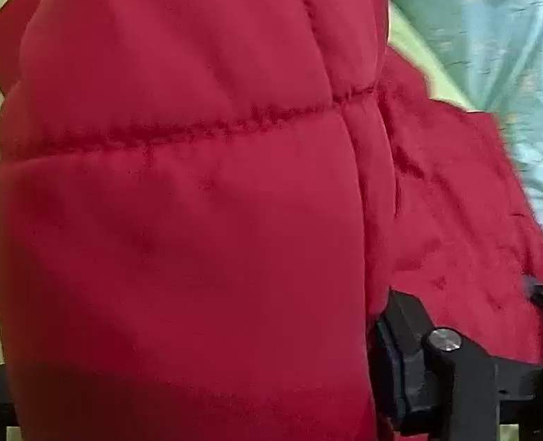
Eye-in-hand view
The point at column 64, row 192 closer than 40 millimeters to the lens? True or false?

false

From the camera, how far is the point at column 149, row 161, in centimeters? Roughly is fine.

7

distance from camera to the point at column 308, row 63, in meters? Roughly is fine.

0.08

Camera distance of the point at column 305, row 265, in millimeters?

80

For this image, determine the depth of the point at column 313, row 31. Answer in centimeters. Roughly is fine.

8

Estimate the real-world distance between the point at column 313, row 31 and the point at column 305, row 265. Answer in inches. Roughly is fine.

2

